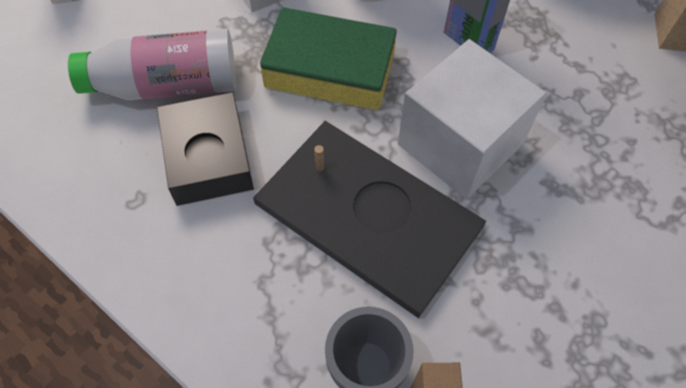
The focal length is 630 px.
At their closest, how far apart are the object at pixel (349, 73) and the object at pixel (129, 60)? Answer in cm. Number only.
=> 2.1
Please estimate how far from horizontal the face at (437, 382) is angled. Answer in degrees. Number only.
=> 0
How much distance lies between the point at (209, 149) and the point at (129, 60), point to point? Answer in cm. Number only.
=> 8.7
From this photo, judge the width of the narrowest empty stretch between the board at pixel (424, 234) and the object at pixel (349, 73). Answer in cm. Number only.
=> 2.3
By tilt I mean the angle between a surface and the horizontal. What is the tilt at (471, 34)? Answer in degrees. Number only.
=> 90
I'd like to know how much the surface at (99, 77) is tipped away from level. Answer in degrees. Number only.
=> 58
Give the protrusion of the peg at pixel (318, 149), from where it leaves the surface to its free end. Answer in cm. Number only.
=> 2.4
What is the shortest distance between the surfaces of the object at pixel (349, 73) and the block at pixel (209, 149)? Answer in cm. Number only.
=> 3.0
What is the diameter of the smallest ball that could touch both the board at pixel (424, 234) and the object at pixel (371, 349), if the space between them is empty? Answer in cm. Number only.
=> 2.3
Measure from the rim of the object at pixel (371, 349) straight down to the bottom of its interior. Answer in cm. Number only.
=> 3.8
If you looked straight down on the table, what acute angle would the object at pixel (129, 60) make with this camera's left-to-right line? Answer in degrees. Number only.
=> 7
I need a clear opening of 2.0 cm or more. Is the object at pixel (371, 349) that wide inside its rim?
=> Yes.
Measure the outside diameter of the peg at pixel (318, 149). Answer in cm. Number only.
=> 0.6
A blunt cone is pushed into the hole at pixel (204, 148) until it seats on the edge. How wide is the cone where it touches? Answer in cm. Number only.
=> 2.8
